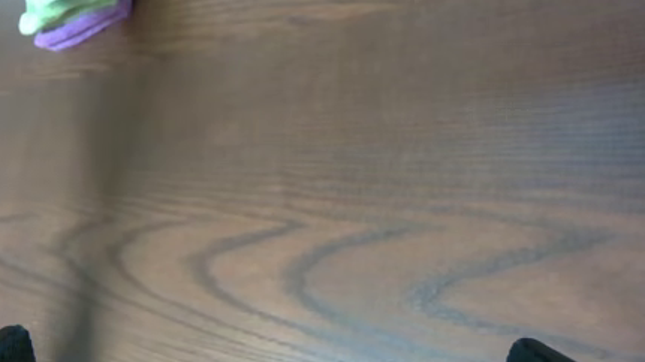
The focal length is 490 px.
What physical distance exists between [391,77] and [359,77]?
2.6 cm

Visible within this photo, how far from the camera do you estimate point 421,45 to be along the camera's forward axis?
1.231ft

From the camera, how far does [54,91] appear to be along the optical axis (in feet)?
1.96

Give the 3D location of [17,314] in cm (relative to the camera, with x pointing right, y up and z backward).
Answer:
(-33.9, -14.9, -49.8)

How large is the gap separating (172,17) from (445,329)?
1.396 ft

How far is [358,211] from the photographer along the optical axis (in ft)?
1.17

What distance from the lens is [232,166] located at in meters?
0.42

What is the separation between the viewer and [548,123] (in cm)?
31.7

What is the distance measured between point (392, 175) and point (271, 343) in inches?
5.93

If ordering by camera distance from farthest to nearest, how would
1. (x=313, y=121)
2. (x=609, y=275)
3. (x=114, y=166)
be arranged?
(x=114, y=166)
(x=313, y=121)
(x=609, y=275)

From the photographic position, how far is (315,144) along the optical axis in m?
0.39

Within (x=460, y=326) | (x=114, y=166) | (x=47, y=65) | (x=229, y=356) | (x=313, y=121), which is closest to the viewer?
(x=460, y=326)

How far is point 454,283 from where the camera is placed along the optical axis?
1.021 feet

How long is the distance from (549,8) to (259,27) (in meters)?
0.24

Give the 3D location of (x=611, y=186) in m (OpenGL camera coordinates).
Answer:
(0.161, -0.003, -0.292)

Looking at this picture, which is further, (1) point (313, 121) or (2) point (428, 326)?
(1) point (313, 121)

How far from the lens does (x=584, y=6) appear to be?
0.33 metres

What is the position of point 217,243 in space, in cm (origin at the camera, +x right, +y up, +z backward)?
(-8.9, -5.3, -40.3)

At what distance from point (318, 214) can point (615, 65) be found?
20.9cm

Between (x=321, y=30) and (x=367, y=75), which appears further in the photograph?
(x=321, y=30)

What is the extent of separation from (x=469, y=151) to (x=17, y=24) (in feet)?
2.35

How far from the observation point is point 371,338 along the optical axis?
323 mm

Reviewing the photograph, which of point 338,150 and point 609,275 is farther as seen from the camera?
point 338,150
